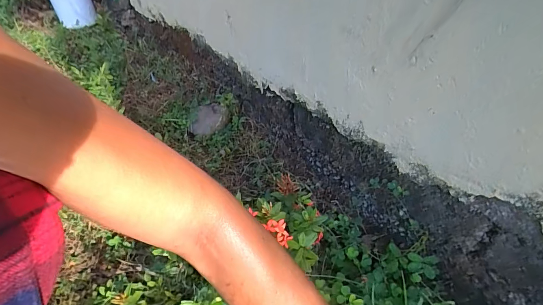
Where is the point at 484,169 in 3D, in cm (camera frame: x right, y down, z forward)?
(25.0, 2.0, 37.9)

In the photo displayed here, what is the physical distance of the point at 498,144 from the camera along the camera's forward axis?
354 millimetres

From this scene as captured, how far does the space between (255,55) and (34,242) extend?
0.785m

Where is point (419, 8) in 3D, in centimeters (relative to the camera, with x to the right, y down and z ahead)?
(17.5, -17.1, 38.3)

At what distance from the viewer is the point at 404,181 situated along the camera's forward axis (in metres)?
0.496

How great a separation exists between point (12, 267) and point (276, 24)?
65.2 centimetres

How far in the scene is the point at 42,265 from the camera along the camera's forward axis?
0.488ft

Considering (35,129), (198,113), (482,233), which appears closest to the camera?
(35,129)

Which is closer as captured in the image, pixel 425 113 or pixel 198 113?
pixel 425 113

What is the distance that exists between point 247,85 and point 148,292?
0.492m

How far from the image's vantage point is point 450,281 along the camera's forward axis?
0.509m

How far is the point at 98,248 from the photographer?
0.588 metres

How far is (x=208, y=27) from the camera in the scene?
80.8cm

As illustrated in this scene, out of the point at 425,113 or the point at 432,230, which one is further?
the point at 432,230

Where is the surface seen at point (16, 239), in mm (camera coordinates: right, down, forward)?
(-106, 36, 135)

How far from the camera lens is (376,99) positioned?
47.2 centimetres

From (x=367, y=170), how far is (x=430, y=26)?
265 mm

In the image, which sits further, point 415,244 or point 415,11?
point 415,244

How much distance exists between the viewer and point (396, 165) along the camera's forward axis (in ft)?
1.616

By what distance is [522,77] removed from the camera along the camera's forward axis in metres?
0.313

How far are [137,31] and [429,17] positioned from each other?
1.093m

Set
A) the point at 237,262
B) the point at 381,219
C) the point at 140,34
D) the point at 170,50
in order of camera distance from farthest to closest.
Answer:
the point at 140,34
the point at 170,50
the point at 381,219
the point at 237,262

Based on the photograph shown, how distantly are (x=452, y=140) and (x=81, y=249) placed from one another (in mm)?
626
